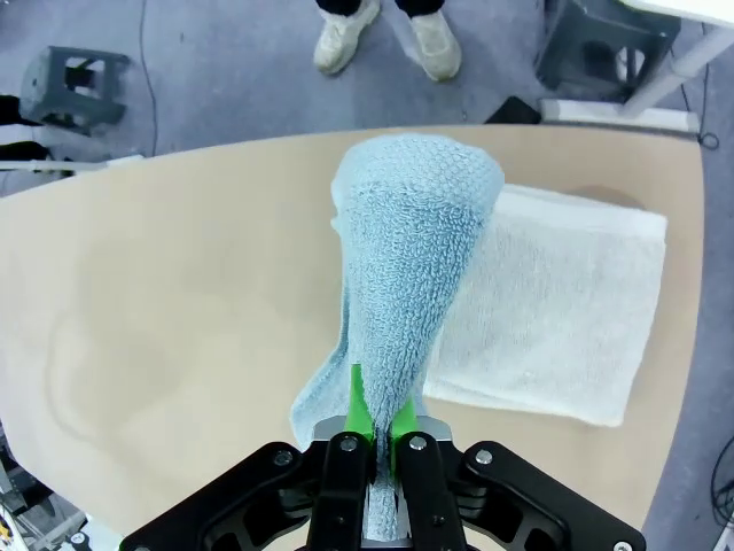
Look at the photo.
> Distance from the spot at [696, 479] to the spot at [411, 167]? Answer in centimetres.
167.3
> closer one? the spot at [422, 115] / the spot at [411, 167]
spot at [411, 167]
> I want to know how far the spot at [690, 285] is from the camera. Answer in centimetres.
27.3
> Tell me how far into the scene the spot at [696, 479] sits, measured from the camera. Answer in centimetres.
104.3
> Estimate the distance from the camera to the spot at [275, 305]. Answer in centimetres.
38.2
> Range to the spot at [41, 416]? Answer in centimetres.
57.1
